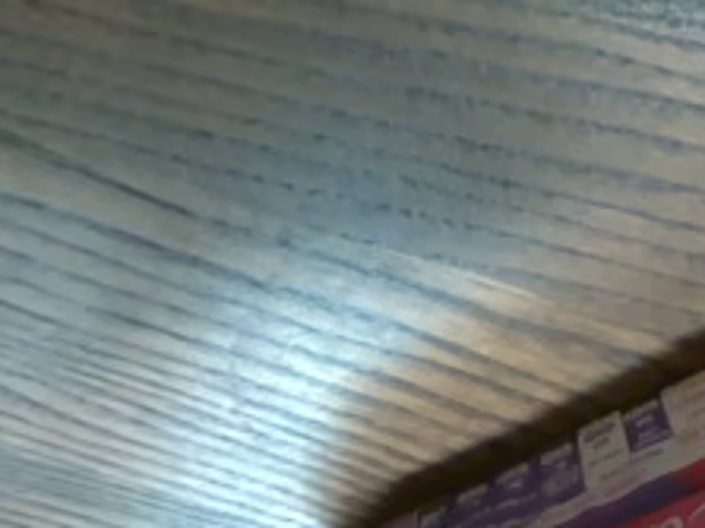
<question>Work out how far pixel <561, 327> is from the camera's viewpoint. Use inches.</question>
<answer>Approx. 7.8in.</answer>
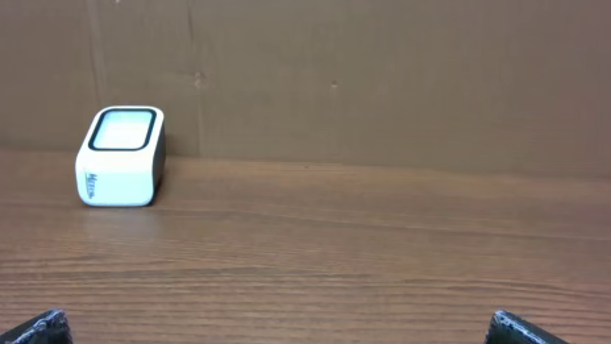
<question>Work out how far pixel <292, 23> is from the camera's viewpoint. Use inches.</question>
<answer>Approx. 22.0in.</answer>
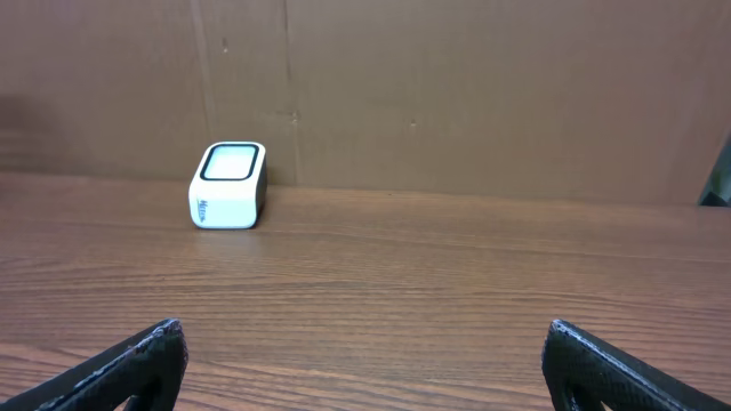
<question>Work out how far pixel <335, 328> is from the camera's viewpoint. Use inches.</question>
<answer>Approx. 13.6in.</answer>
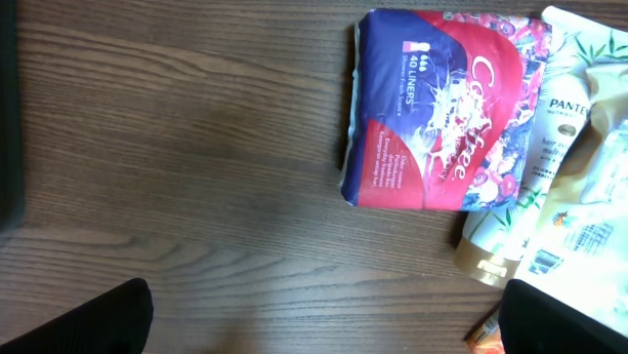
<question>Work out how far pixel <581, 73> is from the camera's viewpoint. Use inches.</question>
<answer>Approx. 9.0in.</answer>
